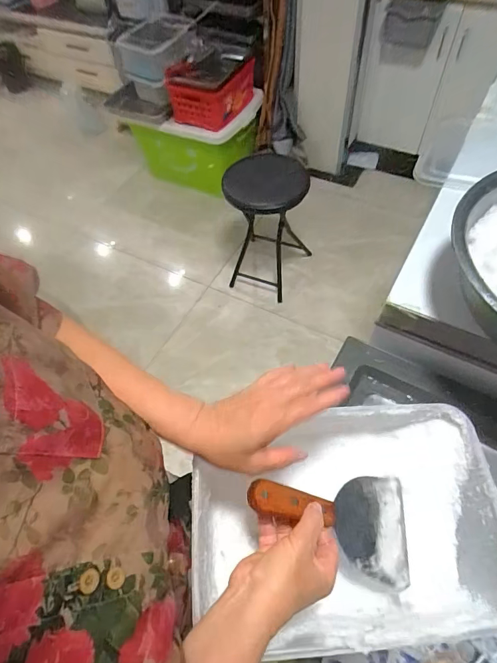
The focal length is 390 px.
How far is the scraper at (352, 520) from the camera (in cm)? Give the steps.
Endpoints: (247, 504), (403, 504)
True span: about 16.3 cm
Apparent span = 403 - 247 = 156 px
Depth = focal length * true span / apparent span = 390 * 16.3 / 156 = 40.8 cm
